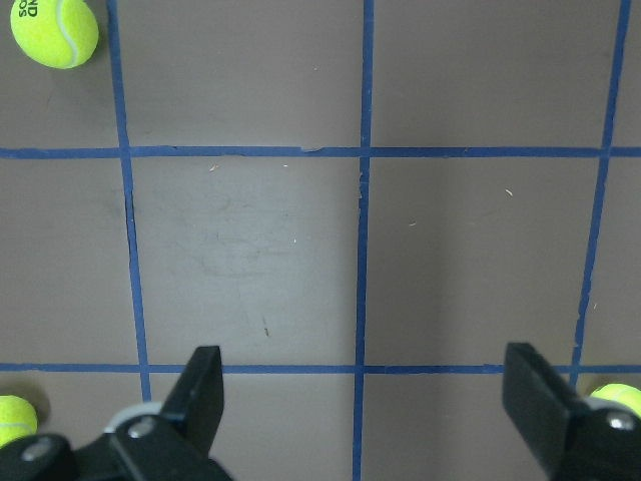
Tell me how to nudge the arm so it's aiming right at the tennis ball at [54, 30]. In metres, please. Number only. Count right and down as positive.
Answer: -0.245, -0.160
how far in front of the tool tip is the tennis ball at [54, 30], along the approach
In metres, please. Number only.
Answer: 0.260
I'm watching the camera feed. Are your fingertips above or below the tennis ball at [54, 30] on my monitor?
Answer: below
